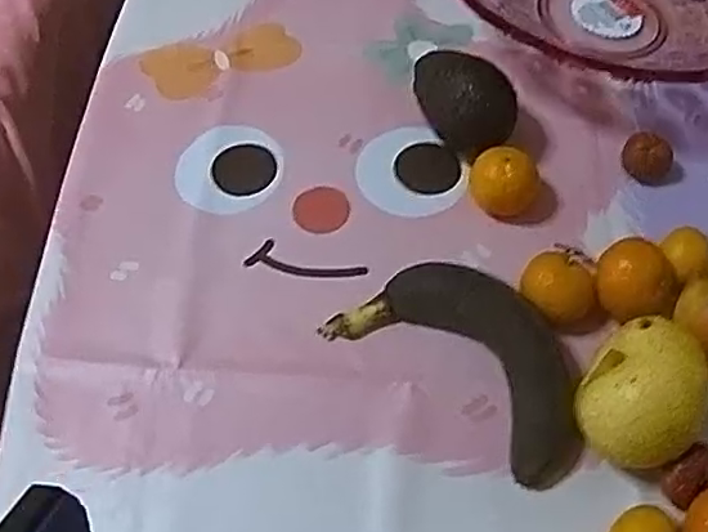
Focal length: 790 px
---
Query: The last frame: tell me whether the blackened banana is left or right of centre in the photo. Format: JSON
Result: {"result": "right"}
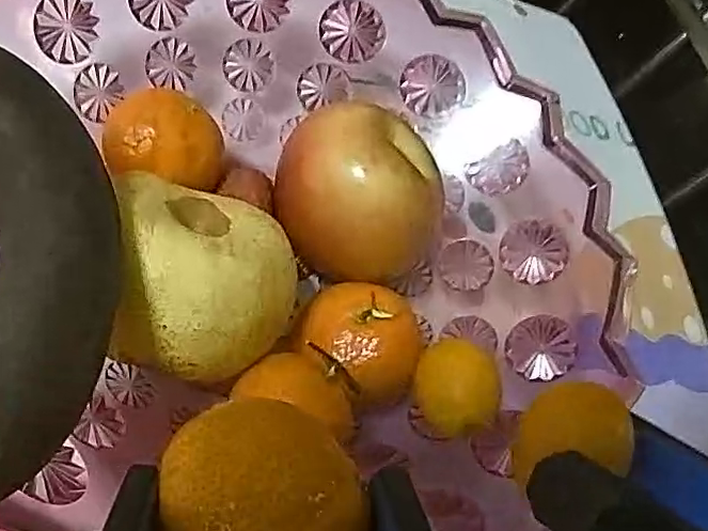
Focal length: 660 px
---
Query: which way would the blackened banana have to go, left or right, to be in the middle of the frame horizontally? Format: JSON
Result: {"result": "right"}
